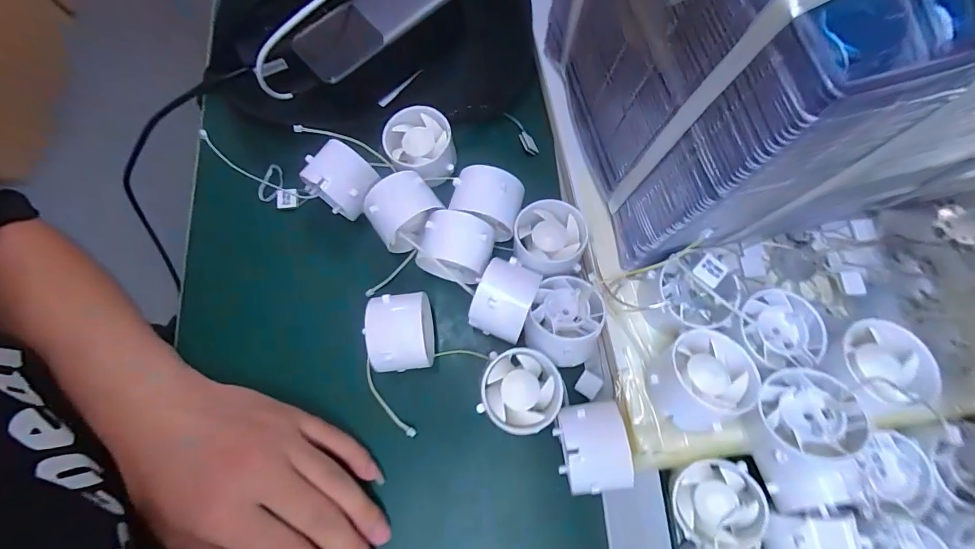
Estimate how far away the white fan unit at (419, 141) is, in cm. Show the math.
Edges: (430, 106), (431, 186)
Actual size: about 6.1 cm
Size in pixels = sqrt((431 - 430)^2 + (186 - 106)^2) = 80 px
Focal length: about 430 px
Depth = focal length * actual size / size in pixels = 430 * 6.1 / 80 = 32.8 cm
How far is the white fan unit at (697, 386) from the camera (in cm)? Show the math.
Edges: (647, 381), (761, 381)
Actual size: about 6.9 cm
Size in pixels = 761 - 647 = 114 px
Depth = focal length * actual size / size in pixels = 430 * 6.9 / 114 = 26.0 cm
